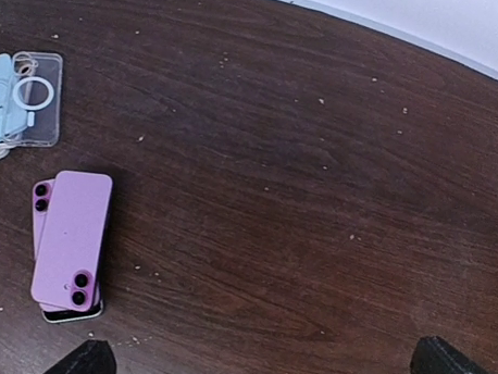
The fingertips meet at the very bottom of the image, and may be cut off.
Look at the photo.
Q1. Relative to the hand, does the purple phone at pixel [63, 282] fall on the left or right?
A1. It's left for the purple phone at pixel [63, 282].

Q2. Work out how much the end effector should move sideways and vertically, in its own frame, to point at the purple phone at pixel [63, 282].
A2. It's 19.4 centimeters left and 14.3 centimeters down in the gripper's frame.

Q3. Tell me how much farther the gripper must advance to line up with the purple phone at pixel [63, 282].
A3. Around 18.7 centimeters to go.

